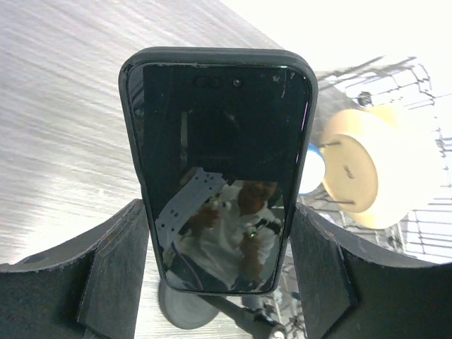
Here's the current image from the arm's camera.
What's the camera depth reading for the phone at [219, 118]? Report lengths in millimetres.
111mm

I need the width of the phone at [219, 118]. Report lengths in millimetres.
75mm

